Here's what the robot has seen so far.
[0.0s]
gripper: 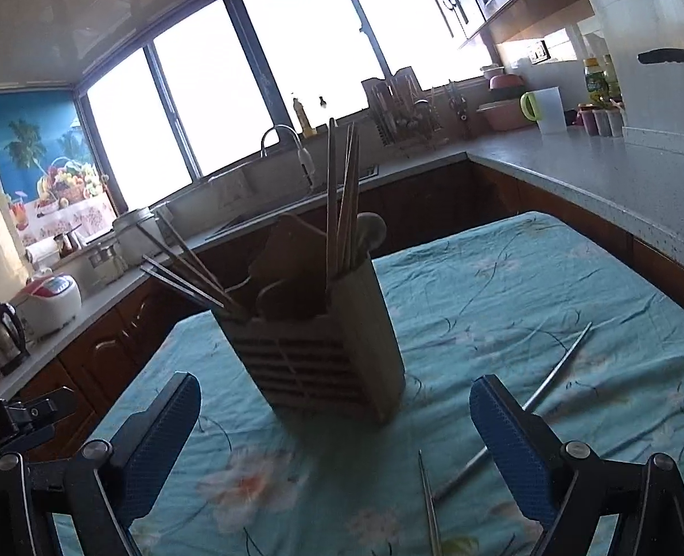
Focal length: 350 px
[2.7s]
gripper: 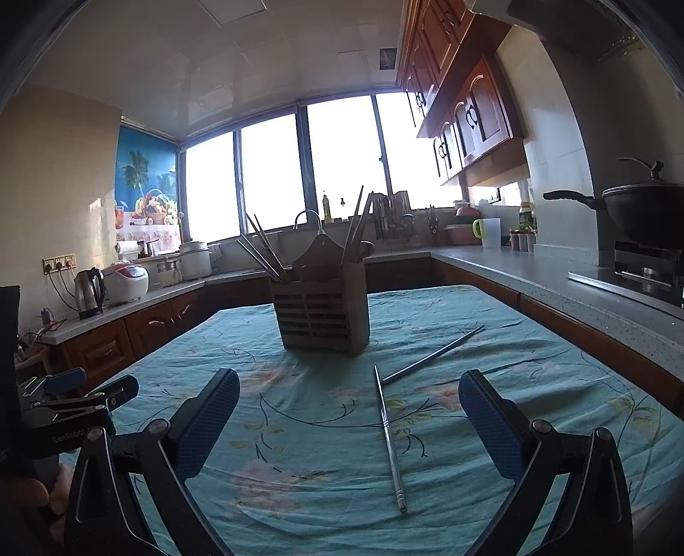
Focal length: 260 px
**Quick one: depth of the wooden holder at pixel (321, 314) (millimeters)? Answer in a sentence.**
From the viewpoint of this photo, the wooden holder at pixel (321, 314) is 395mm away.

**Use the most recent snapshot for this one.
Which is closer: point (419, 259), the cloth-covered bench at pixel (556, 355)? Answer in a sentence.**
Between point (419, 259) and the cloth-covered bench at pixel (556, 355), the one more in the foreground is the cloth-covered bench at pixel (556, 355).

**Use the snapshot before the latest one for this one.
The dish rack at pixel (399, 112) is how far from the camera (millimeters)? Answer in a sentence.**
Seen from the camera, the dish rack at pixel (399, 112) lies at a depth of 1477mm.

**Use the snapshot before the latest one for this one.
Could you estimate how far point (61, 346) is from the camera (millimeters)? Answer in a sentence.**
Measured from the camera, point (61, 346) is 890mm away.

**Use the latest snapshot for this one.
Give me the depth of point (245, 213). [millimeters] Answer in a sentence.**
Point (245, 213) sits 2191mm from the camera.

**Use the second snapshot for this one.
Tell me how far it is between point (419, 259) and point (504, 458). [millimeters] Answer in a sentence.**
The distance of point (419, 259) from point (504, 458) is about 1399mm.

